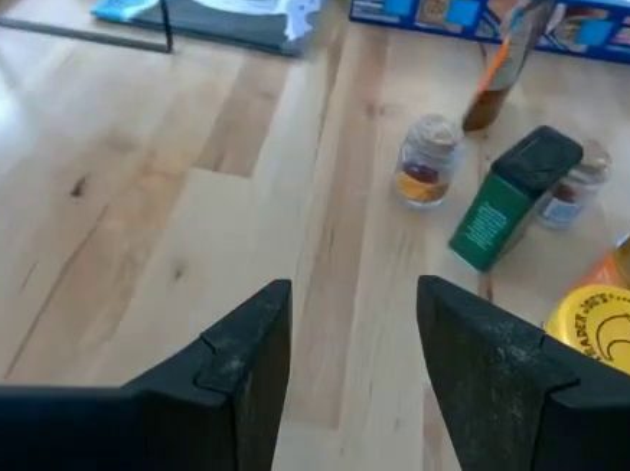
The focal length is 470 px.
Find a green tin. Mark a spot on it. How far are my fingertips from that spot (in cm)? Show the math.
Where the fingertips would meet: at (350, 297), depth ≈ 11.0 cm
Green tin: at (512, 200), depth ≈ 26.0 cm
Forward = object depth − fingertip depth = 26.0 − 11.0 = 15.0 cm
Right of the fingertips ≈ 10.4 cm
Down from the fingertips ≈ -2.7 cm
Distance = √(forward² + right² + down²) = √(15.0² + 10.4² + (-2.7)²) = 18.5 cm
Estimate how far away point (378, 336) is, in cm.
27.5
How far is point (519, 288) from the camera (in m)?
0.304
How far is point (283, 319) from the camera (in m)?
0.086
